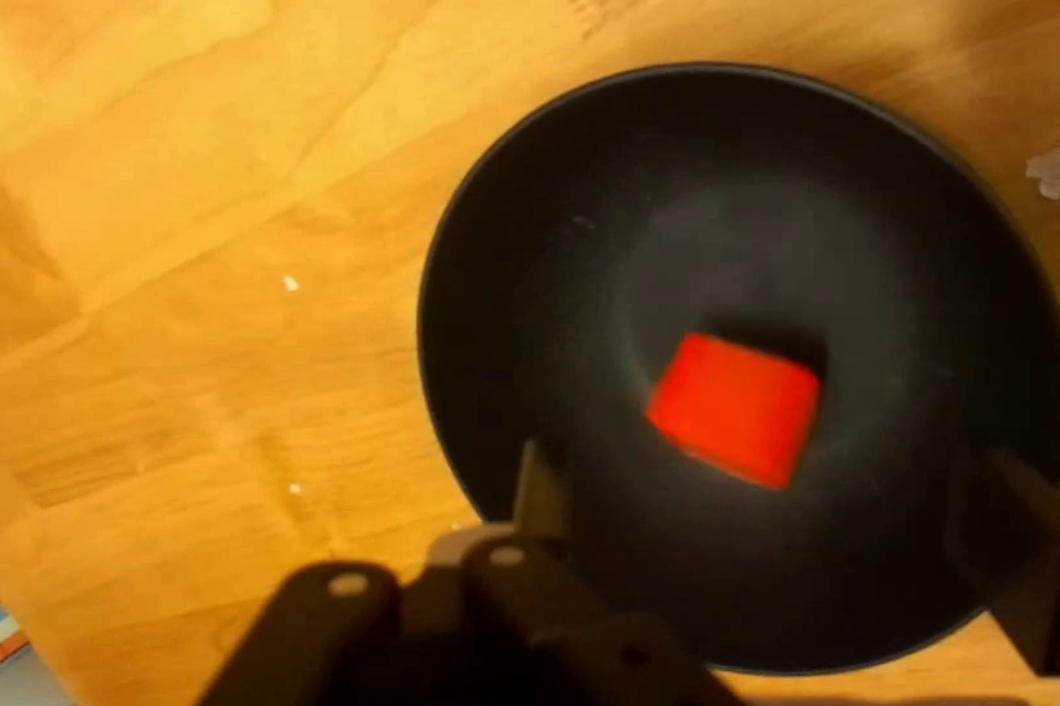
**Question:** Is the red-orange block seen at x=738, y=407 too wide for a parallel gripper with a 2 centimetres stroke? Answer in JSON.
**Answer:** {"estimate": true}

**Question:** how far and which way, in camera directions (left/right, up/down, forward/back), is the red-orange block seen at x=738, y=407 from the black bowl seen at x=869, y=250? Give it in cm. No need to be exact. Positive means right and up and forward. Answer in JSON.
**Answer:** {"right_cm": -4, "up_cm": -5, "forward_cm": -2}

